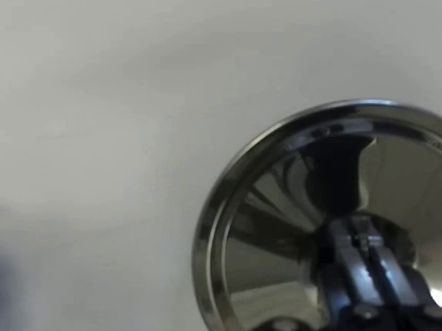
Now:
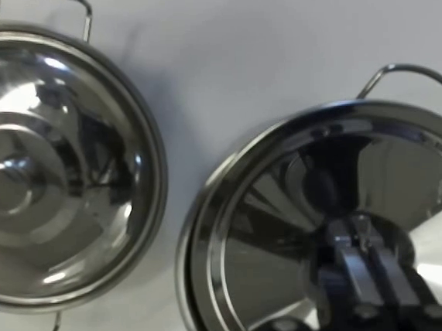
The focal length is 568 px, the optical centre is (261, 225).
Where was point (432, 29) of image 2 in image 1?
out of view
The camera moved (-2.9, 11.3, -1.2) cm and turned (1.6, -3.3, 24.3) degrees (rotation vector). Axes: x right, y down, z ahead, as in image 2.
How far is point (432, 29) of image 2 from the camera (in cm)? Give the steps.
Same point in image 1: out of view, so can't triangulate
Estimated depth ≈ 22.1 cm
